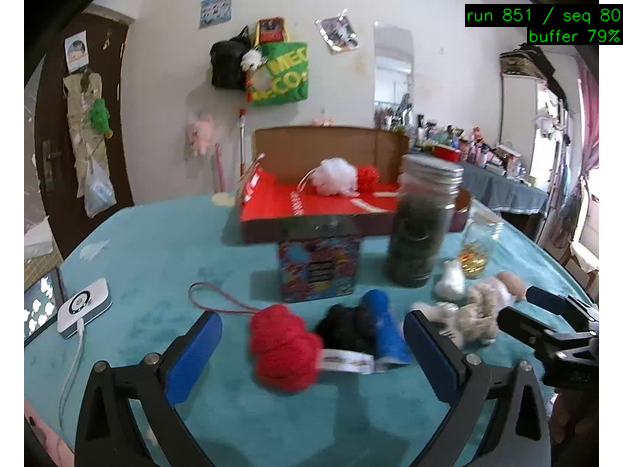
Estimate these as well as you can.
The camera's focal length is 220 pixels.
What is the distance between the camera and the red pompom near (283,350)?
122 mm.

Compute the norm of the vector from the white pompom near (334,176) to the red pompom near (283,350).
349 mm.

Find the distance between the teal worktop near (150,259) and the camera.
251 mm.

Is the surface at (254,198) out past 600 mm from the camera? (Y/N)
N.

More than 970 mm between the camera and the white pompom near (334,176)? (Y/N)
N.

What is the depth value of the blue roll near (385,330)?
151 mm.

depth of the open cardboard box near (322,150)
469 mm.

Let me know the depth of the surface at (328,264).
183 mm.

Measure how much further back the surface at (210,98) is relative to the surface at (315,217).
810 mm.

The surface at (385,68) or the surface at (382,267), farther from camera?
The surface at (385,68).

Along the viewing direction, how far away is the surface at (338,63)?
986 mm.

